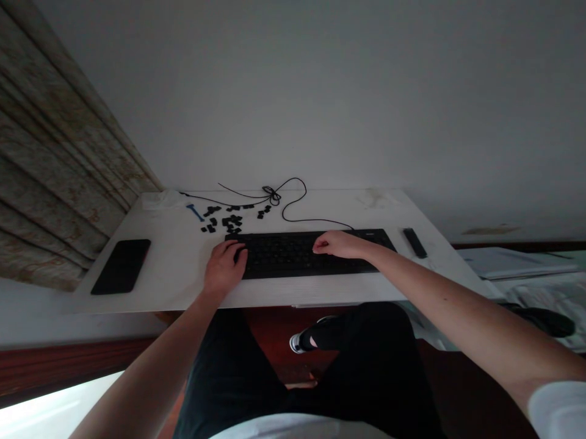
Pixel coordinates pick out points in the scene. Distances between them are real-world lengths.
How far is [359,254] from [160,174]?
2.030ft

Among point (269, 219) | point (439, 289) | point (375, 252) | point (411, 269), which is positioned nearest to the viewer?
point (439, 289)

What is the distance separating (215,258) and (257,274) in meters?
0.101

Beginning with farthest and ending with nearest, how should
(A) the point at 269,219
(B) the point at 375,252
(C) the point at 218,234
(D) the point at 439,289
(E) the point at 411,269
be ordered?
(A) the point at 269,219 → (C) the point at 218,234 → (B) the point at 375,252 → (E) the point at 411,269 → (D) the point at 439,289

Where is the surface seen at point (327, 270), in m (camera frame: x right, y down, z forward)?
(0.074, 0.150, 0.439)

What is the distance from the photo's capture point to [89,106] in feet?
1.025

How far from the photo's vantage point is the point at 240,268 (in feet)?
1.269

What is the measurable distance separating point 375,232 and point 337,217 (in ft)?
0.363

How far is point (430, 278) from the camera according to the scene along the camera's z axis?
0.973 feet

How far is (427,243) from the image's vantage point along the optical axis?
0.536 m

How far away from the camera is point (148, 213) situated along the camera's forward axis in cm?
48.9

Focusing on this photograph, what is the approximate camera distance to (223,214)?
1.763ft

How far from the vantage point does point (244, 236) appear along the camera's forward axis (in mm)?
473

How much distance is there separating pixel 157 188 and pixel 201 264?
352mm

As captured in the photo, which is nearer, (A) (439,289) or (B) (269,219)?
(A) (439,289)

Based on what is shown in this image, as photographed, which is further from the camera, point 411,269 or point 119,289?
point 119,289

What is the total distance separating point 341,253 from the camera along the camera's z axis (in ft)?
1.239

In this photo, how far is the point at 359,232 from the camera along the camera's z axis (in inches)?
20.61

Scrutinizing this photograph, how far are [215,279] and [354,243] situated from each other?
27.9 centimetres

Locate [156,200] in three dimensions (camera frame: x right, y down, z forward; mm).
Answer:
(-407, -75, 522)

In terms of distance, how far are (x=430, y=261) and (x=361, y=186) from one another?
0.340 m

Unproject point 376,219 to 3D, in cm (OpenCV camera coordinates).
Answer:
(23.6, -0.2, 58.4)

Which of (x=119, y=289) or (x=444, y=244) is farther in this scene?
(x=444, y=244)
